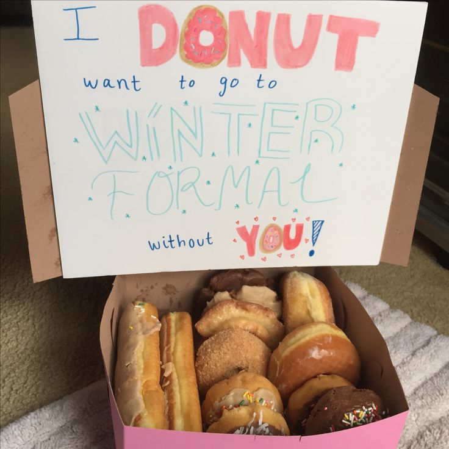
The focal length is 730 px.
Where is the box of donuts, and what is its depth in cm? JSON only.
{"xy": [246, 362], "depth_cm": 72.2}
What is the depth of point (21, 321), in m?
0.89
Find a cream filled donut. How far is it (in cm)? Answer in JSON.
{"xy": [242, 321], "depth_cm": 75.8}
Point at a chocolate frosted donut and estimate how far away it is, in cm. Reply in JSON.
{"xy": [344, 410], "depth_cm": 64.4}
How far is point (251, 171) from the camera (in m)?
0.72
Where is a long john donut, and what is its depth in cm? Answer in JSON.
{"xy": [139, 368], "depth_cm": 70.8}
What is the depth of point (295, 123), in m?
0.70
